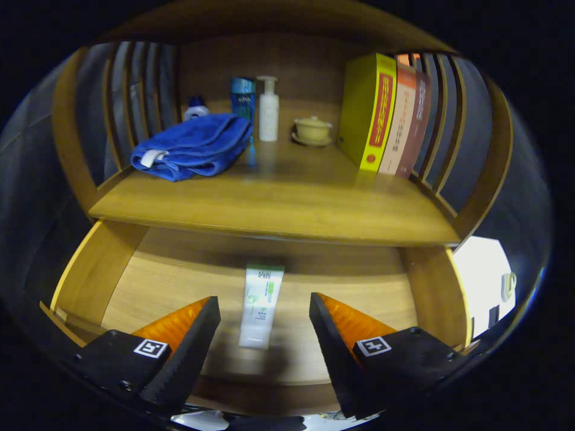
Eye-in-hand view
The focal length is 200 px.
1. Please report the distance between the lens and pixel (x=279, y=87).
approx. 41.3 cm
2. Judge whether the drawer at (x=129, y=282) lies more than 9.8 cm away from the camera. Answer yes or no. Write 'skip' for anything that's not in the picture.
yes
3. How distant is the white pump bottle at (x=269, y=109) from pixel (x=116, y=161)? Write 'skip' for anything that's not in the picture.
approx. 37.0 cm
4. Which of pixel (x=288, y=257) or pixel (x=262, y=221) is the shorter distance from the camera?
pixel (x=262, y=221)
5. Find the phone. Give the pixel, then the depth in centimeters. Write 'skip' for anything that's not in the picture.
skip
